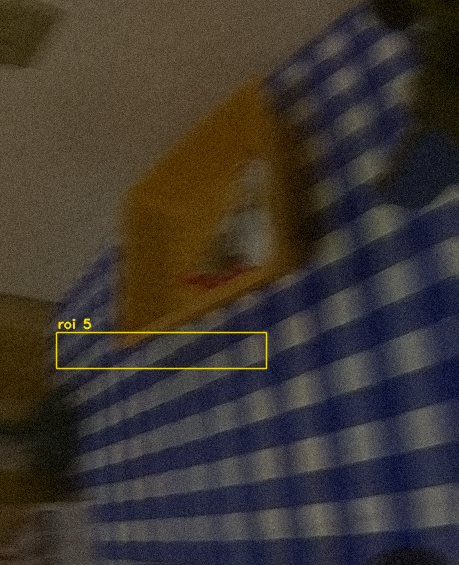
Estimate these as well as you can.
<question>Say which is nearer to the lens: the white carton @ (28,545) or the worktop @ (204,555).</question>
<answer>the worktop</answer>
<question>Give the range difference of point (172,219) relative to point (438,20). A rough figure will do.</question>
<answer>58 centimetres</answer>
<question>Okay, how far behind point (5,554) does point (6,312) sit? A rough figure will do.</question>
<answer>32 centimetres</answer>
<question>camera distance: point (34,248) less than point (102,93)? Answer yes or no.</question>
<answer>no</answer>
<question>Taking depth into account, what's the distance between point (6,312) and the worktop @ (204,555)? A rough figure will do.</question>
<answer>63 centimetres</answer>
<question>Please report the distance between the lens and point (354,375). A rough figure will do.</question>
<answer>39 centimetres</answer>
